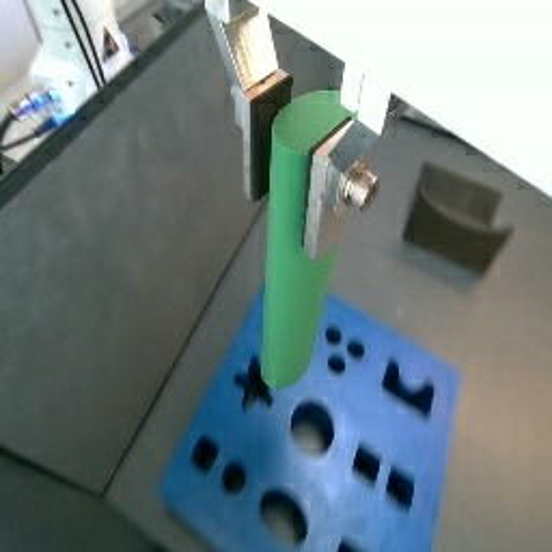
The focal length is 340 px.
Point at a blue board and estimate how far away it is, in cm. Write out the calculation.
Location: (410, 464)
Endpoints: (196, 410), (447, 452)
Apparent size = √((447 - 196)² + (452 - 410)²) = 254 px
True size ≈ 24.5 cm
Depth = focal length × true size / apparent size = 340 × 24.5 / 254 = 32.8 cm
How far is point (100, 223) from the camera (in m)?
0.363
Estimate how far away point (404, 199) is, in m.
0.545
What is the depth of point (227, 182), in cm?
48.5
